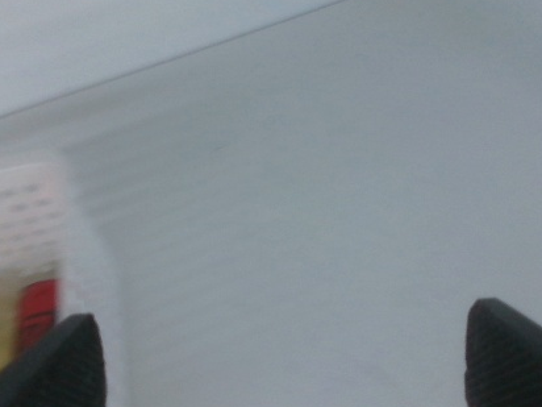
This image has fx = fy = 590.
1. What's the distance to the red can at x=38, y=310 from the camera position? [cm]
44.1 cm
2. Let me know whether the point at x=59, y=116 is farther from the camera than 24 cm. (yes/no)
yes
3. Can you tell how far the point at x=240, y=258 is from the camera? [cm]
48.3 cm
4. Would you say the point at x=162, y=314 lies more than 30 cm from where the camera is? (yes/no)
yes
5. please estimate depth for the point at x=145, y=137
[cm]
56.4 cm
